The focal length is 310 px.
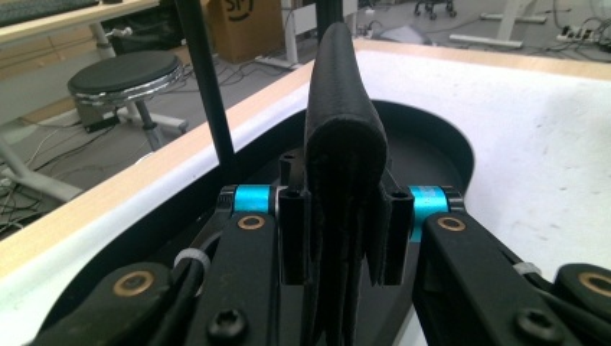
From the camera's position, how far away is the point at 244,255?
0.063 meters

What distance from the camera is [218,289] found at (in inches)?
2.12

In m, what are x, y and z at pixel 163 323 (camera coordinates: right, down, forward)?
(-0.024, 0.026, 0.053)

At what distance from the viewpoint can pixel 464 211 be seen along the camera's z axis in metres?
0.086

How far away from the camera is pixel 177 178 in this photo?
0.285 metres

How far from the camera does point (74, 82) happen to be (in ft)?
2.755

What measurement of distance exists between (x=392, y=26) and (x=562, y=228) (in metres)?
2.894

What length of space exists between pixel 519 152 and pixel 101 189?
0.369m

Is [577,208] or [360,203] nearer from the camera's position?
[360,203]

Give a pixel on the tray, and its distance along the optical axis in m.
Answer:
[438, 144], 0.258 m

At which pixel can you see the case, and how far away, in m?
(343, 137), 0.081 m

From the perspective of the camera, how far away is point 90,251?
0.214 metres

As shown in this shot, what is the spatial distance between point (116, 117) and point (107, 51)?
0.428m

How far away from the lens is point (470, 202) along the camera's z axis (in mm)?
218

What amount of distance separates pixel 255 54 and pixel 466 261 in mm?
2539

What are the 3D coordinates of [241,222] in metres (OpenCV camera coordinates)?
(-0.015, 0.012, 0.074)

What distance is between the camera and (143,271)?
0.060 m

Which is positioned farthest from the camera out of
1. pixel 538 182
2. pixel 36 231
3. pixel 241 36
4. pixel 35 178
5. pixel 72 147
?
pixel 241 36

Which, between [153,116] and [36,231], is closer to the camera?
[36,231]
